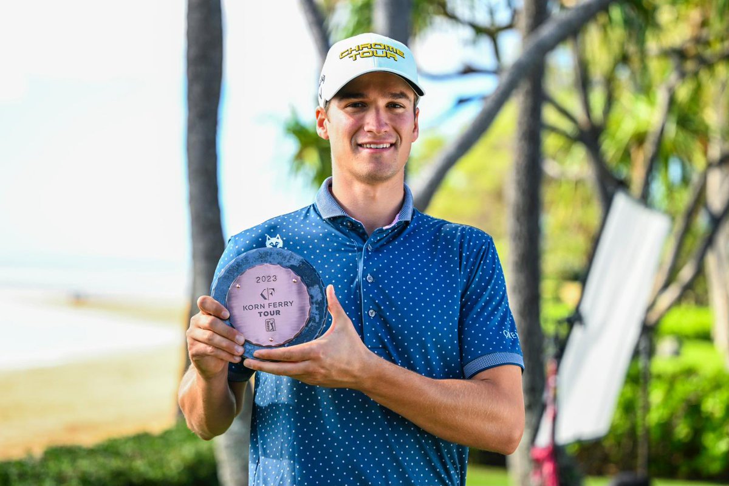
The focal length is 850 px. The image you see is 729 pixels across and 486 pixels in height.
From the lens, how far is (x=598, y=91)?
2106 centimetres

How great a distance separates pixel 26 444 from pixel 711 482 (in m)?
9.95

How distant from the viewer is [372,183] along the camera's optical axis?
192cm

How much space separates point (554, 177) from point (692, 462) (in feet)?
15.4

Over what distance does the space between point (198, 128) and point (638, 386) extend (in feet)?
23.4

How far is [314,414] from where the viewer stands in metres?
1.76

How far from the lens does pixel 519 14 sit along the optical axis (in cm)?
758

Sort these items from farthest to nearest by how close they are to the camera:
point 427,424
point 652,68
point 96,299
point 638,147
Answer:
point 96,299 → point 652,68 → point 638,147 → point 427,424

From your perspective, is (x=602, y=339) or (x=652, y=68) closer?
(x=602, y=339)

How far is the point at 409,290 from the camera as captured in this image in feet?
5.98

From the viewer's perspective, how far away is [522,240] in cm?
657

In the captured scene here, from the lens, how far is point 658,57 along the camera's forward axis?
9.74 meters

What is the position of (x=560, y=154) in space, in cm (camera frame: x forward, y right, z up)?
(1452, 335, 152)

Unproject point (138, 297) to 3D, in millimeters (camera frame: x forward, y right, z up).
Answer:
(56188, -14965, -3636)

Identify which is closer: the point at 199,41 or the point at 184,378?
the point at 184,378

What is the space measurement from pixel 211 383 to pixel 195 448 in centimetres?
453

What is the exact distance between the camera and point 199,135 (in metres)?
3.87

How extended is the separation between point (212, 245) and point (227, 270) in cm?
208

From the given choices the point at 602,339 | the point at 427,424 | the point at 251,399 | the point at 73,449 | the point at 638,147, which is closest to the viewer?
the point at 427,424

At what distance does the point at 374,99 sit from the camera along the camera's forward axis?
6.20 feet

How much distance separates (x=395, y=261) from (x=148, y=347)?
29499 mm

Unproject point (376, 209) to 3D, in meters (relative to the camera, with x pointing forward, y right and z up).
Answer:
(1.94, 0.03, 0.08)
